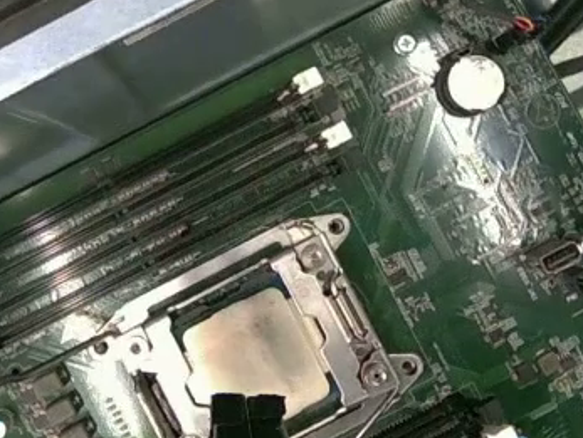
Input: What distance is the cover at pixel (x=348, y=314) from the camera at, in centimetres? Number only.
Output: 23.7
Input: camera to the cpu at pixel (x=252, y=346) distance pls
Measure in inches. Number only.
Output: 9.2
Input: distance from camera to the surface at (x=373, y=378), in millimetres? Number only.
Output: 240
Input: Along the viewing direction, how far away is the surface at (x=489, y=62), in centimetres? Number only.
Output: 24.0
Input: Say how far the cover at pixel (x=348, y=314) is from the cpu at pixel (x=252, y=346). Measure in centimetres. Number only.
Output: 3.5
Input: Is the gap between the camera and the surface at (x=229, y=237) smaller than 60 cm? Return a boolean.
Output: true
